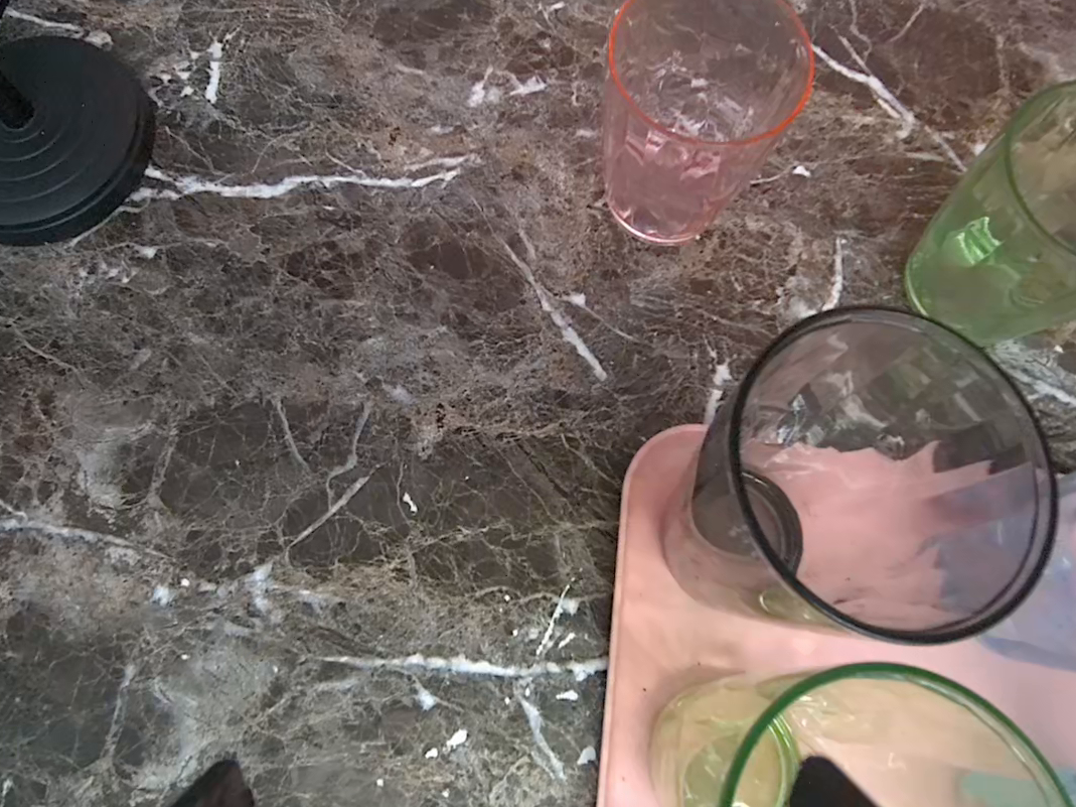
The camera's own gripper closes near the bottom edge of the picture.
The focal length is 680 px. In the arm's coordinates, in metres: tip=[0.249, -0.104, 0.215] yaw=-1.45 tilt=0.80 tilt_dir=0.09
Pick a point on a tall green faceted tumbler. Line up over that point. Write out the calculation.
Tall green faceted tumbler: at (1039, 270)
Spot straight below the gripper: (489, 705)
Error right in the picture ≈ 0.215 m
Error up in the picture ≈ 0.151 m
Picture right, in the arm's axes = (cos(yaw), sin(yaw)) = (cos(-1.45), sin(-1.45)) = (0.121, -0.993)
Picture up, in the arm's axes = (-sin(yaw), cos(yaw)) = (0.993, 0.121)
Move = error right · picture right + error up · picture up = 0.215 · (0.121, -0.993) + 0.151 · (0.993, 0.121) = (0.176, -0.195) m
Goal = tip + move = (0.249, -0.104) + (0.176, -0.195) = (0.425, -0.299) m
Length of the move = √(0.176² + (-0.195)²) = 0.263 m
Already lined up (within 0.02 m)? 0.263 ≥ 0.02, so no
